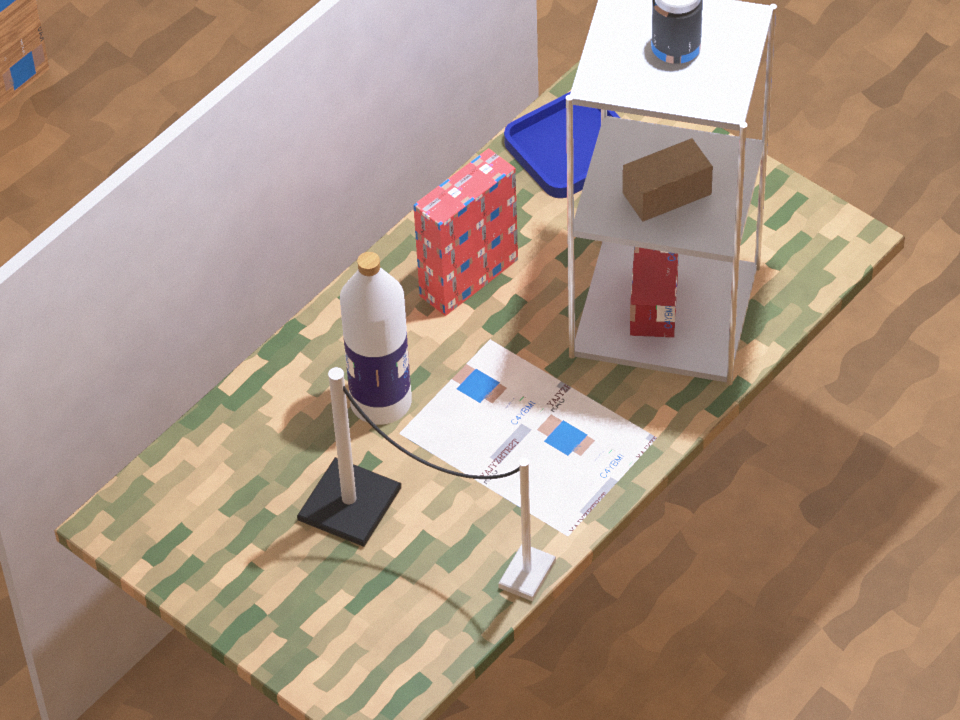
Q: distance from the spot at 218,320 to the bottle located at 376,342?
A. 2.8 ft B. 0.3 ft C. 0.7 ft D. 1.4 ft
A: D
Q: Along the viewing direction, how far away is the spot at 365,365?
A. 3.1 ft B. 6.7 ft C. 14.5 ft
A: C
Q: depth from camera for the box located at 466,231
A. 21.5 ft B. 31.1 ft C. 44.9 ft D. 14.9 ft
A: D
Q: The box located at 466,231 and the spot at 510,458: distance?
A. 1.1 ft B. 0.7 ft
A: A
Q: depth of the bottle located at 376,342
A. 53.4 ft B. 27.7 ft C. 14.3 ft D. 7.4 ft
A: C
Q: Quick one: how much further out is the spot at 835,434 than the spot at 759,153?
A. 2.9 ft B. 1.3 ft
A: A
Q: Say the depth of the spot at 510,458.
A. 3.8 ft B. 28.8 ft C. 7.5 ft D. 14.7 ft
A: D
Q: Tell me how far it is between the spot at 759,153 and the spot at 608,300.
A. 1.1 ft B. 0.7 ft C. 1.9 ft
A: A
